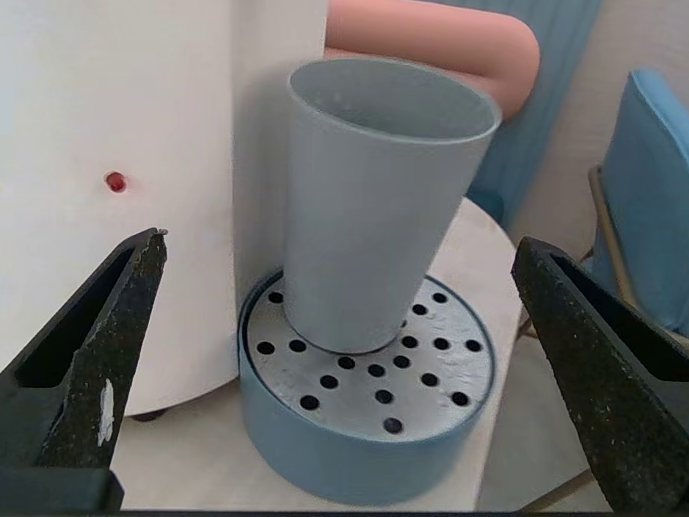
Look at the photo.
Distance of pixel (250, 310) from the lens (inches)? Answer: Around 9.4 in.
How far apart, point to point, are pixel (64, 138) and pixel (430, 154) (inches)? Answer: Best guess: 4.7 in.
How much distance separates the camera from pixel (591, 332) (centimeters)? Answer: Pixel (591, 332) sits about 9.9 cm away.
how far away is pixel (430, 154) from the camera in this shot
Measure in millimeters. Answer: The camera is 160 mm from pixel (430, 154).
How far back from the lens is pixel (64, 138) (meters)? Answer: It's about 0.148 m away.
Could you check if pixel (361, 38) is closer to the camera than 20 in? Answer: no
